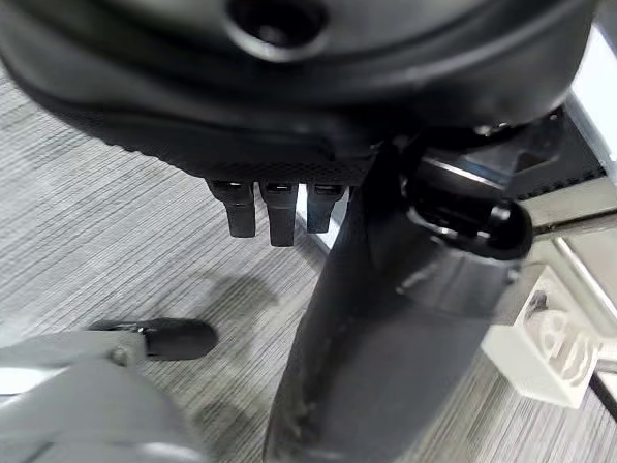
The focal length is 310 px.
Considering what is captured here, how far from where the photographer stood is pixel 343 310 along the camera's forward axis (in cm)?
7.0

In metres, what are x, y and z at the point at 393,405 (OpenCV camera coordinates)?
(0.019, 0.040, 0.070)

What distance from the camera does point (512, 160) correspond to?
0.056 metres

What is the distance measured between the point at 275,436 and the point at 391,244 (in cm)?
7.4

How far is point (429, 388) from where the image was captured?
68 mm

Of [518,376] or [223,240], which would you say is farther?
[518,376]

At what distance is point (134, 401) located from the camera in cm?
22.7

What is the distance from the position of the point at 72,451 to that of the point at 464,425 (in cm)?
85.4

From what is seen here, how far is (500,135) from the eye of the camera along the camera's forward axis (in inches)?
2.17

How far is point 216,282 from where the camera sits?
2.015 ft

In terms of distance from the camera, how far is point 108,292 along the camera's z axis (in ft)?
1.805

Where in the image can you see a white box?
(550, 341)

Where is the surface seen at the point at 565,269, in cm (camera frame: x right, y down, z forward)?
(55.9, 8.2, 66.3)

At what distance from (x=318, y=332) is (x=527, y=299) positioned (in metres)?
0.773

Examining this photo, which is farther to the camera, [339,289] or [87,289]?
[87,289]

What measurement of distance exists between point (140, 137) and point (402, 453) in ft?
0.313

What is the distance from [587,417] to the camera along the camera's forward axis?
3.033 ft
